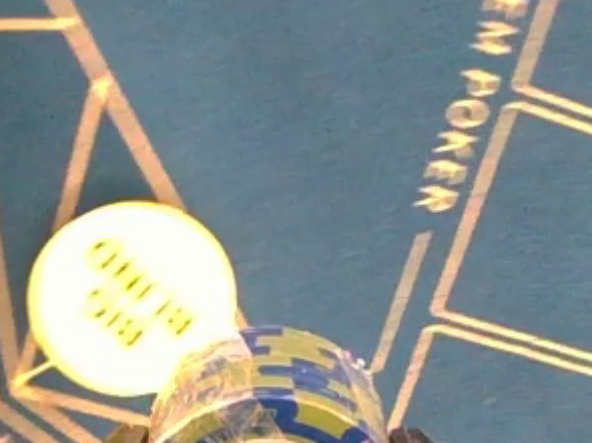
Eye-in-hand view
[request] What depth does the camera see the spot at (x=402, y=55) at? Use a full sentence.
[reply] The camera sees the spot at (x=402, y=55) at a depth of 0.226 meters.
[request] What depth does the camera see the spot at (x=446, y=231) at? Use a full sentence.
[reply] The camera sees the spot at (x=446, y=231) at a depth of 0.234 meters.
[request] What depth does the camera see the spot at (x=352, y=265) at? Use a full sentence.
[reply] The camera sees the spot at (x=352, y=265) at a depth of 0.232 meters.
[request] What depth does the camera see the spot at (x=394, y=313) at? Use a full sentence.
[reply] The camera sees the spot at (x=394, y=313) at a depth of 0.236 meters.
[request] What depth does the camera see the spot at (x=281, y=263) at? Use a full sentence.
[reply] The camera sees the spot at (x=281, y=263) at a depth of 0.230 meters.
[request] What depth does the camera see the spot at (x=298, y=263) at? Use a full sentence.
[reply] The camera sees the spot at (x=298, y=263) at a depth of 0.231 meters.
